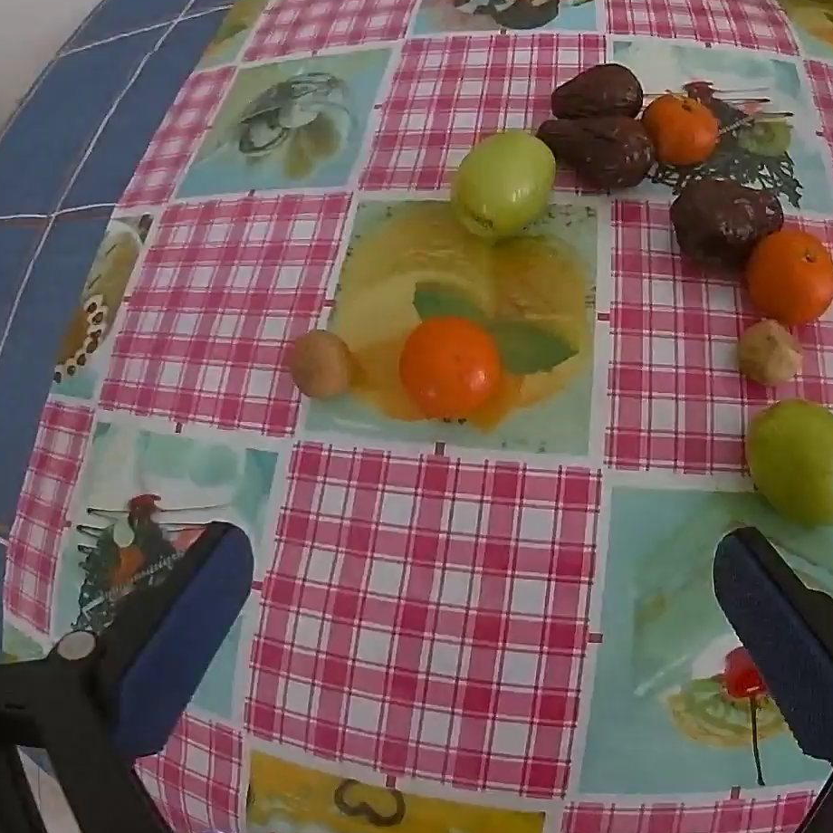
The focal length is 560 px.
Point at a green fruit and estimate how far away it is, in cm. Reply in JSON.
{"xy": [803, 460], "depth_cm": 16.2}
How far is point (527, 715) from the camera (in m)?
0.163
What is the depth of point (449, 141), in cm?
26.7
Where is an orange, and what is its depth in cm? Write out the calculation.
Pixel: (451, 369)
Endpoints: (415, 326), (484, 405)
Apparent span = sqrt((484 - 415)^2 + (405 - 326)^2) = 105 px
Actual span: about 3.7 cm
Distance from the camera = focal length * actual span / apparent span = 560 * 3.7 / 105 = 19.7 cm
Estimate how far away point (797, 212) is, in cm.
22.7
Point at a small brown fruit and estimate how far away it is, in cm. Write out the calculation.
Pixel: (320, 361)
Endpoints: (306, 333), (334, 396)
Apparent span = sqrt((334 - 306)^2 + (396 - 333)^2) = 69 px
Actual span: about 2.7 cm
Distance from the camera = focal length * actual span / apparent span = 560 * 2.7 / 69 = 21.9 cm
